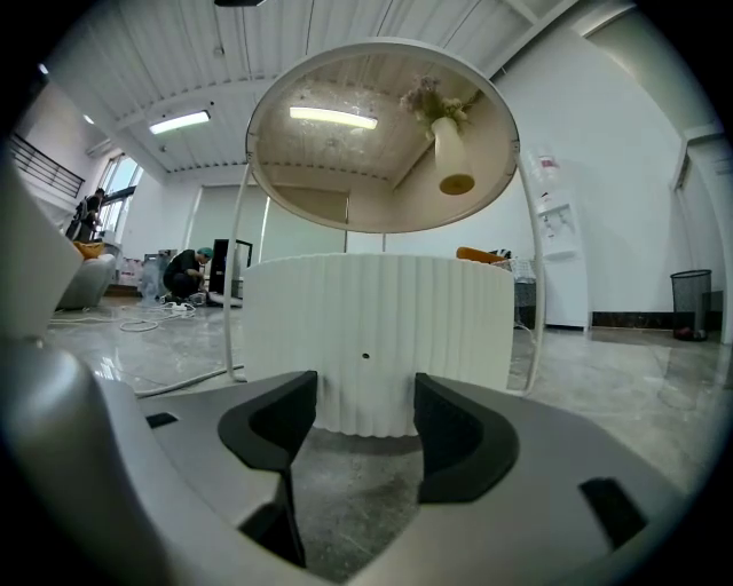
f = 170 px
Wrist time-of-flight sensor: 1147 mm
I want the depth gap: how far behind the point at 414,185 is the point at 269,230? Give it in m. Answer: 2.73 m farther.
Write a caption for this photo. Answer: A gripper reaches toward a white fluted drum beneath a round glass-like tabletop in a bright room.
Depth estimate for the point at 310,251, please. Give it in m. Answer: The point at 310,251 sits about 3.35 m away.
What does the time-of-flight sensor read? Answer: 1147 mm
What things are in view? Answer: Round table, vase of flowers, gripper, people, water dispenser, mesh bin
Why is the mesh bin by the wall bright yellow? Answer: The mesh bin by the wall is black, not bright yellow.
